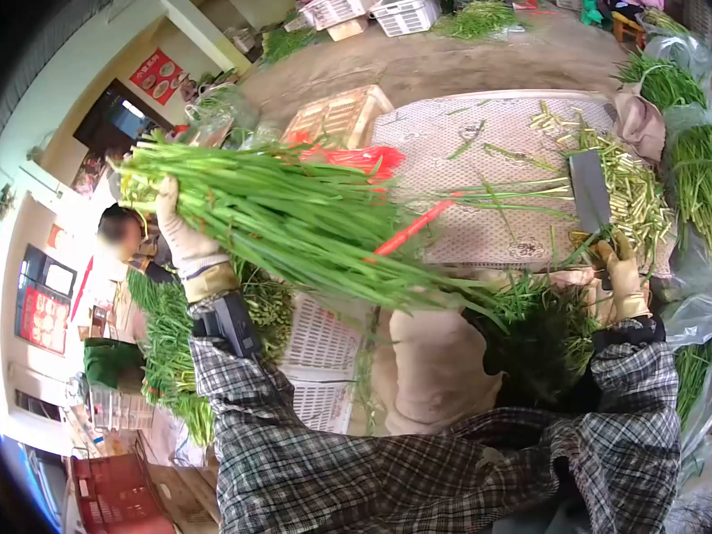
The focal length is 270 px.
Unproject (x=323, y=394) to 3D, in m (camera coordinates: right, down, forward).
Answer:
(-0.103, 0.376, 0.745)

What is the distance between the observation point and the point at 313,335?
0.703 meters

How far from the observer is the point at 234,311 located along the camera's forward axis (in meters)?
0.267

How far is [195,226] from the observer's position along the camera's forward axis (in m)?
0.269

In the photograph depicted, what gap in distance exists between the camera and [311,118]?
3.017ft

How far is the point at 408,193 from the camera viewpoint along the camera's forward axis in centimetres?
57.2

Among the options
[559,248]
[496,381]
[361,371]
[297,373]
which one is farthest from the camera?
[361,371]

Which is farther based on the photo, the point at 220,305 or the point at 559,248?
the point at 559,248

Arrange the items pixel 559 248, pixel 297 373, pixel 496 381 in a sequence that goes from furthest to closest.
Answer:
pixel 297 373 > pixel 496 381 > pixel 559 248

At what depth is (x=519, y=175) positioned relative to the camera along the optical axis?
0.458m

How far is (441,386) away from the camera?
0.402m

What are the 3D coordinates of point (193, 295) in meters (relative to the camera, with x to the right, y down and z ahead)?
(-0.194, 0.032, 0.283)

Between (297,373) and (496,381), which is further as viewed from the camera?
(297,373)

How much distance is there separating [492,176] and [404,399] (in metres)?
0.460

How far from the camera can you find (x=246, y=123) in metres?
1.824

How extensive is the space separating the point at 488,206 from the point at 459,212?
6.0 centimetres

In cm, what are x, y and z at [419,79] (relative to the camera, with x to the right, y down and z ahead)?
(32.5, -104.8, 123.7)

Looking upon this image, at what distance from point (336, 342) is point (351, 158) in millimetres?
519

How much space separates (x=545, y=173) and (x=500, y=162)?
0.103 m

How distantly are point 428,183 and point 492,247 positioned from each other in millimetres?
204

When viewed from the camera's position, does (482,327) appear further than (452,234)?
Yes

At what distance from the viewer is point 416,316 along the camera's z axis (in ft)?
1.392

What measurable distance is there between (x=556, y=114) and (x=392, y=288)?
1.986 ft
